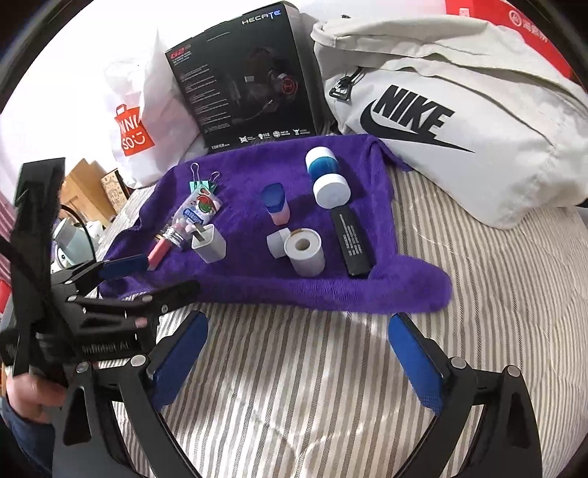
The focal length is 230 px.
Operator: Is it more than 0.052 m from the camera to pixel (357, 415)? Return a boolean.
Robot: true
